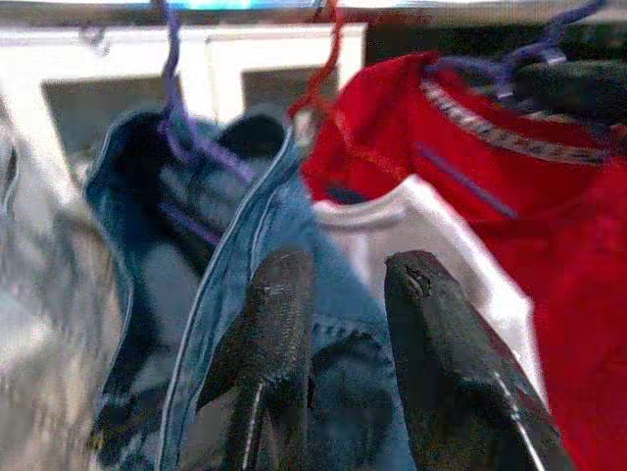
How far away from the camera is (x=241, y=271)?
17.5cm

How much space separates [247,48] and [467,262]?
729mm

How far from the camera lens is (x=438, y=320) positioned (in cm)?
6.7

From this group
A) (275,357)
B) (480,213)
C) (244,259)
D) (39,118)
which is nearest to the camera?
(275,357)

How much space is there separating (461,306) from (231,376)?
41mm

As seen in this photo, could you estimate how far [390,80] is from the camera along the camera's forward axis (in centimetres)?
37.3

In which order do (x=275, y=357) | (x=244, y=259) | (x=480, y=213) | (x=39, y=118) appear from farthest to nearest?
(x=39, y=118)
(x=480, y=213)
(x=244, y=259)
(x=275, y=357)

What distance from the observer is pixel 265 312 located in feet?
0.228

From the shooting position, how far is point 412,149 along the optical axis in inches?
14.16

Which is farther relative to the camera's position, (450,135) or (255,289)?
(450,135)

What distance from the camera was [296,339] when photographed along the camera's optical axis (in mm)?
66

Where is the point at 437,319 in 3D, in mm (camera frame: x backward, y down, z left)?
(-67, 14, -21)

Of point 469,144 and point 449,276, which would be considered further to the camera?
point 469,144

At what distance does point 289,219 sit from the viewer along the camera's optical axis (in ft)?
0.592

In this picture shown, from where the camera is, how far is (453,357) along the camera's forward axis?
0.062 meters

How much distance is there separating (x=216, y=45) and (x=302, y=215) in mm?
726

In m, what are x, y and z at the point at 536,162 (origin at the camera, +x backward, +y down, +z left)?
(-0.291, -0.054, -0.164)

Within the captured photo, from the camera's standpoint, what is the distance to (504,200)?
0.309m

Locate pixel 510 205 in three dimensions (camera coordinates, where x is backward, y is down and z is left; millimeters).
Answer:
(-305, -23, -152)

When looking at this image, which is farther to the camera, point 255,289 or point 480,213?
point 480,213

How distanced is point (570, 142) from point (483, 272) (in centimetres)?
12.2

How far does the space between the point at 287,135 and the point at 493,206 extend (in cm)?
19.1
